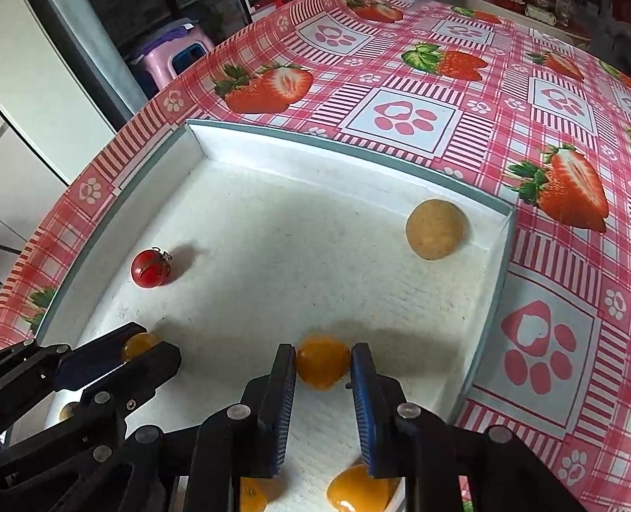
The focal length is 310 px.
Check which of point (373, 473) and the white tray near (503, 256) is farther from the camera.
the white tray near (503, 256)

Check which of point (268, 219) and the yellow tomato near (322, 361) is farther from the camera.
point (268, 219)

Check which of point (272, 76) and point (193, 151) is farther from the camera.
point (272, 76)

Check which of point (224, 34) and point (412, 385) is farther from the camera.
point (224, 34)

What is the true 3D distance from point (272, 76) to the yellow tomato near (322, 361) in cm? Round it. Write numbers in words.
twenty-six centimetres

